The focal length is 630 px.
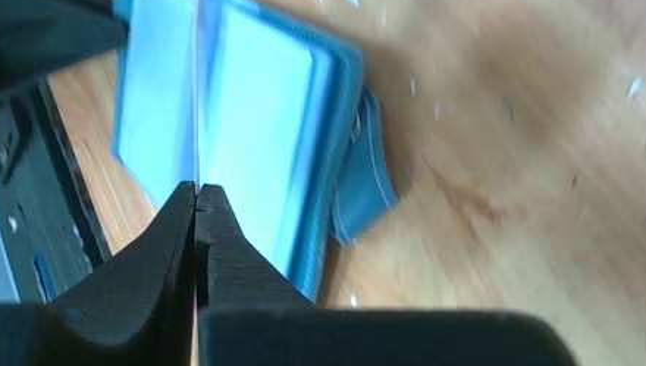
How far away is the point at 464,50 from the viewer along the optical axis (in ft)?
0.580

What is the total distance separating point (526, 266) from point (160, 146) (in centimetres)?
16.5

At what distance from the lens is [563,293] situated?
16.8 centimetres

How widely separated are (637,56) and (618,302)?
5.6 cm

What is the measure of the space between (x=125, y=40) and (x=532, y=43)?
0.624 ft

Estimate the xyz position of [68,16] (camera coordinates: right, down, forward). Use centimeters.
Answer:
(-11.9, -7.7, 27.7)

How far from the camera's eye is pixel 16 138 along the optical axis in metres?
0.408

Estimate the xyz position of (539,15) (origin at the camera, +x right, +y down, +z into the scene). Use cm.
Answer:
(5.3, -4.2, 16.2)

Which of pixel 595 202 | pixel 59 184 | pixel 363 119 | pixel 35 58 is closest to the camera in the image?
pixel 595 202

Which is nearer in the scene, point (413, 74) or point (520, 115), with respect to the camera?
point (520, 115)

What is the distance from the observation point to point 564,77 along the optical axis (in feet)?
0.525

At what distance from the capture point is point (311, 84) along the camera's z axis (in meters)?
0.195

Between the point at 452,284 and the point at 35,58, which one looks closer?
the point at 452,284

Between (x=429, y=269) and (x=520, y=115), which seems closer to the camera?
(x=520, y=115)

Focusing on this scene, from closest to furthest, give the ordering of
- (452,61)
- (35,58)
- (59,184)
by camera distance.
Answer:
(452,61), (35,58), (59,184)

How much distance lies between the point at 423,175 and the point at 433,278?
0.098 feet

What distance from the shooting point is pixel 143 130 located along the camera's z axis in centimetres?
28.6

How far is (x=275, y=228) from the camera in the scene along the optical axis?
220 millimetres

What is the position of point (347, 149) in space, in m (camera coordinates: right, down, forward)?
(0.007, -0.011, 0.204)

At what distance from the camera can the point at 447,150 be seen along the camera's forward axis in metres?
0.185

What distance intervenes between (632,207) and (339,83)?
8.2 cm

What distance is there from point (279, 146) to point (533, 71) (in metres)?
0.084

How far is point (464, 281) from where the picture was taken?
187mm
